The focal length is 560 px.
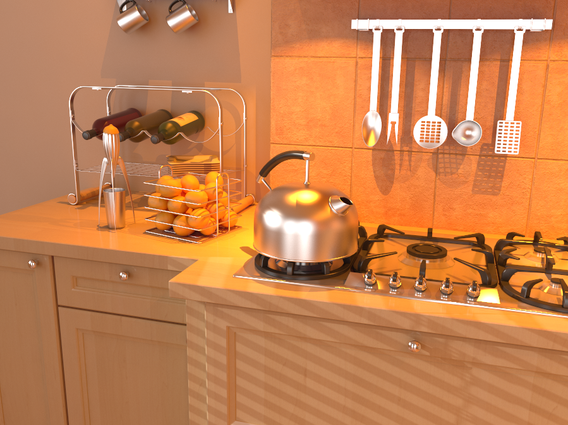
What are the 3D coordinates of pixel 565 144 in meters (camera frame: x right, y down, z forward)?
(0.75, -0.18, 1.47)

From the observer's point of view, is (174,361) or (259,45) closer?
(174,361)

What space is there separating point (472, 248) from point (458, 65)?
0.53 m

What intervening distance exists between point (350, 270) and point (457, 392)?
34cm

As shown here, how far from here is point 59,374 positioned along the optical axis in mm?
1571

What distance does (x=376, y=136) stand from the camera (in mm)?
1552

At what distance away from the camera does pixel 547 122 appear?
4.82 ft

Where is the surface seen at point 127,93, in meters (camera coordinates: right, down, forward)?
(-0.55, -0.42, 1.98)

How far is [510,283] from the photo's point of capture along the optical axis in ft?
3.89

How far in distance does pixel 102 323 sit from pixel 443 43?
1.18 m

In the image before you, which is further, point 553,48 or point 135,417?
point 135,417

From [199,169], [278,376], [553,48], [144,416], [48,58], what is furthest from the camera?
[48,58]

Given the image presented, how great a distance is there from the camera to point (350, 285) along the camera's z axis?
1160 millimetres

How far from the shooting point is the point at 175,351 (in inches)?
57.1

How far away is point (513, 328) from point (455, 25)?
83 centimetres

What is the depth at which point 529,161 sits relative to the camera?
59.2 inches

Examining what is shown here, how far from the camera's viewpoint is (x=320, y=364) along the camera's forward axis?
1.17m

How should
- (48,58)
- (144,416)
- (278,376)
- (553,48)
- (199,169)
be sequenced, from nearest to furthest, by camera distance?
(278,376)
(553,48)
(144,416)
(199,169)
(48,58)

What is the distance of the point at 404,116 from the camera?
157cm

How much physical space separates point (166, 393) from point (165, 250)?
1.31 feet

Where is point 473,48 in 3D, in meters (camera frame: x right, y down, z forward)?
(0.49, -0.43, 1.44)

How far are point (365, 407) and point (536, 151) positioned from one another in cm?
83
